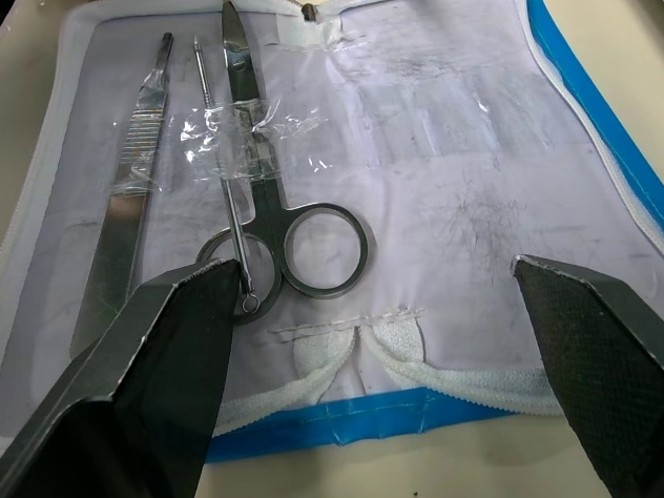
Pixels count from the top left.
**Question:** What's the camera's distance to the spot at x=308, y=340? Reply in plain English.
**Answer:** It's roughly 3.9 in from the lens.

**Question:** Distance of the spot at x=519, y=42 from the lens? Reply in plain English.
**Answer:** Around 5.7 in.

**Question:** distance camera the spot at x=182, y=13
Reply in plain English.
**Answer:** The depth is 5.9 in.

